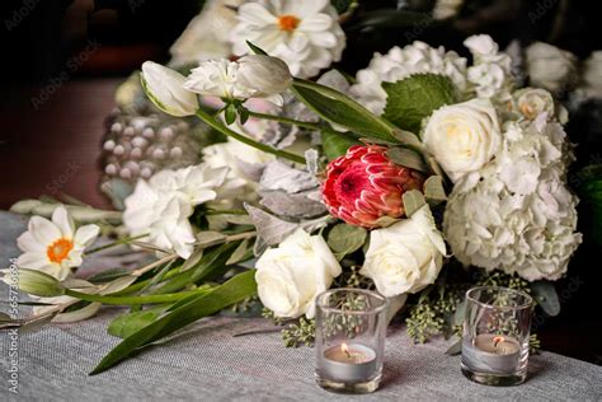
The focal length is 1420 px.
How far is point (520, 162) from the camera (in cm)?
101.4
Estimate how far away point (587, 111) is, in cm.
122.1
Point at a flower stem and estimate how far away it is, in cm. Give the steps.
Position in the image: (136, 298)
Opposite edges: (67, 295), (211, 289)
Span in the image = √((211 − 67)² + (295 − 289)²) = 144 px
Physical span ≈ 10.3 cm
Depth = focal length × physical span / span in the image = 1420 × 10.3 / 144 = 101.6 cm
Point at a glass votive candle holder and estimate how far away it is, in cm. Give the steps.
Position in the image: (349, 340)
Opposite edges: (348, 392), (352, 289)
Span in the image = √((352 − 348)² + (392 − 289)²) = 103 px
Physical span ≈ 6.8 cm
Depth = focal length × physical span / span in the image = 1420 × 6.8 / 103 = 93.7 cm
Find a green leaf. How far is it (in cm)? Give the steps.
Position in the image: (183, 317)
Opposite edges: (90, 373), (254, 277)
Span in the image = √((254 − 90)² + (373 − 277)²) = 190 px
Physical span ≈ 13.5 cm
Depth = focal length × physical span / span in the image = 1420 × 13.5 / 190 = 100.9 cm
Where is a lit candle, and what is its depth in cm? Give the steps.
Position in the image: (492, 354)
Opposite edges: (462, 351), (520, 355)
Span in the image = √((520 − 462)² + (355 − 351)²) = 58 px
Physical span ≈ 3.8 cm
Depth = focal length × physical span / span in the image = 1420 × 3.8 / 58 = 93.0 cm
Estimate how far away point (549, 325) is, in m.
1.107
